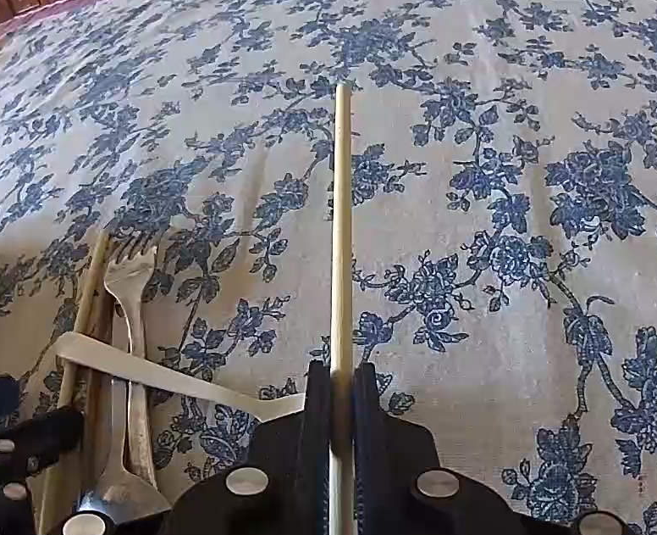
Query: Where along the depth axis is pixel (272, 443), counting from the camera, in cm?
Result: 10 centimeters
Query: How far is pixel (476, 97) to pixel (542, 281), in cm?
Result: 14 centimeters
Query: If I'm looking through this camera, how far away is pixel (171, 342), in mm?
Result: 211 millimeters
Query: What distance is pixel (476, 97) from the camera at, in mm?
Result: 283 millimeters
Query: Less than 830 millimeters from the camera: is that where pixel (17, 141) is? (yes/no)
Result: yes
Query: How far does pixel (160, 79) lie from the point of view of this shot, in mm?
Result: 388 millimeters
